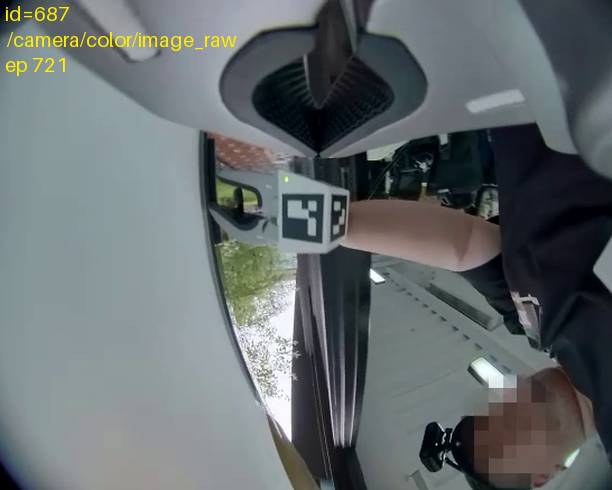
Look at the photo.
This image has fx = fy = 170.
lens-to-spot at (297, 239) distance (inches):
6.6
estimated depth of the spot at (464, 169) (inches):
29.2
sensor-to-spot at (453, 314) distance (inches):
76.1
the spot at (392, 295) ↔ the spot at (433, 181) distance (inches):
106.1
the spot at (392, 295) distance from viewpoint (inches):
123.0
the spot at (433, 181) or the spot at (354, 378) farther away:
spot at (433, 181)
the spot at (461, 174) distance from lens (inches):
30.5
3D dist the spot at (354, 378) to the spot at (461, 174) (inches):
49.7
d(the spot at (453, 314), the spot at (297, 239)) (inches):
119.3
